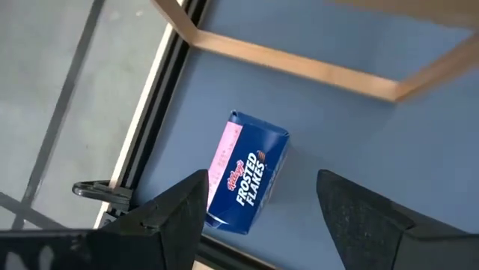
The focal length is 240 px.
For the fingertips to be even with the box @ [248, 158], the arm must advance 1.8 inches.
